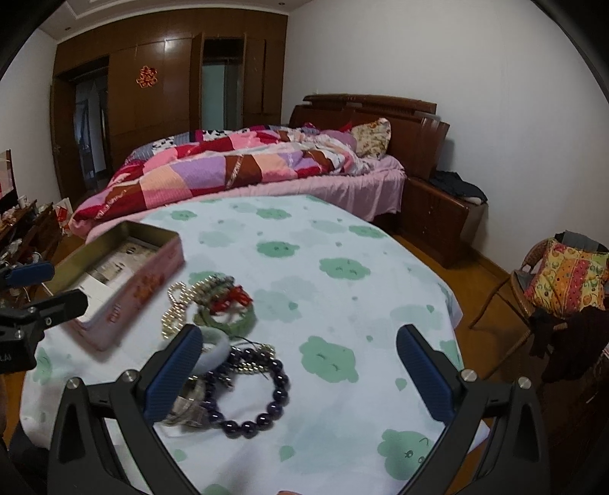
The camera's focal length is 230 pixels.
How do point [204, 189] and point [422, 251] compare, which is closer to the camera?
Point [204, 189] is closer.
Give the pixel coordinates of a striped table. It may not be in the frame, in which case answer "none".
none
How far off is the cloud-print tabletop located at [342, 244] from whoever took this picture (mm)? No need to be exact. It may not be in the frame, in which case answer "none".
The depth is 376 mm.
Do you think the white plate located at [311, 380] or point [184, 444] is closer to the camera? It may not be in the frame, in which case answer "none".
none
